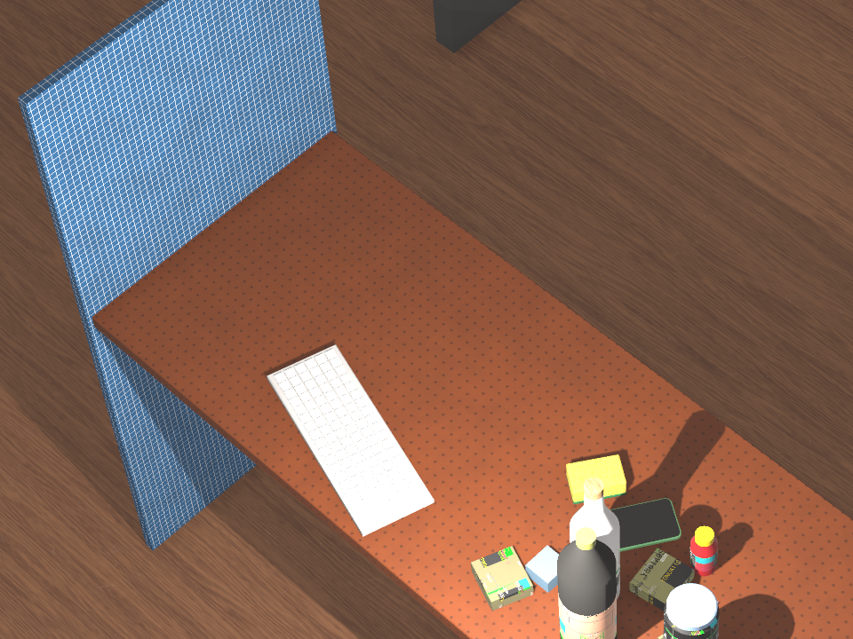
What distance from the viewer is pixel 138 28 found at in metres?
4.079

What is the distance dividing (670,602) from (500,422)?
20.87 inches

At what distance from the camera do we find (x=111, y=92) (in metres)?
4.123

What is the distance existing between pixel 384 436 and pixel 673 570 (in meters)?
0.538

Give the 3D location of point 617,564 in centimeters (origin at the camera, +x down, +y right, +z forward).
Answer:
(37.8, 29.5, 396.3)

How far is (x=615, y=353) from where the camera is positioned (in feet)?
14.180

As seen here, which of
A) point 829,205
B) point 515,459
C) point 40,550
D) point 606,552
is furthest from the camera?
point 829,205

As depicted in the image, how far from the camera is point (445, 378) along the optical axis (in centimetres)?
431.4

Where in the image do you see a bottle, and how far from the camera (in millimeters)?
[586,588], 3786 millimeters

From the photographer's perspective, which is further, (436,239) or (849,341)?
(849,341)

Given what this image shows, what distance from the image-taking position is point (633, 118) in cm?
563.0

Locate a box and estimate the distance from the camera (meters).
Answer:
(502,578), 4.042 meters

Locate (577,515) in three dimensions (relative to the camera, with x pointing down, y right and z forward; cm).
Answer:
(29.6, 22.9, 388.3)

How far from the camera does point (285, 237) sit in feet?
14.817

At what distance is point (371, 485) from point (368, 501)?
2.9cm

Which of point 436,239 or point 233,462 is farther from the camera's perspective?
point 233,462

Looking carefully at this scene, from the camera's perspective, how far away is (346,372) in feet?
14.157

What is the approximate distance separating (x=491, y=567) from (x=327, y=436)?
0.380 meters

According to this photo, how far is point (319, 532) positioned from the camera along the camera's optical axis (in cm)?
504.6
